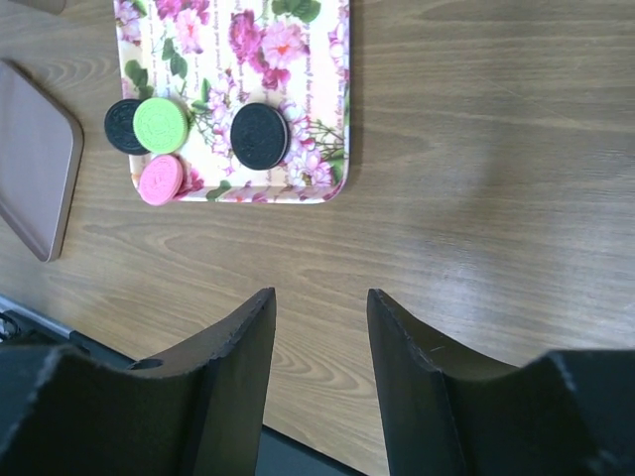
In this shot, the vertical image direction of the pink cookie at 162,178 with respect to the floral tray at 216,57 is down.
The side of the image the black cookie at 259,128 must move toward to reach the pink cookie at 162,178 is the left.
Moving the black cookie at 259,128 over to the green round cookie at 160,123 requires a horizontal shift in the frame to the left.
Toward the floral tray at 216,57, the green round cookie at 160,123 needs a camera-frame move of 5 cm to the right, 4 cm up and 2 cm back.
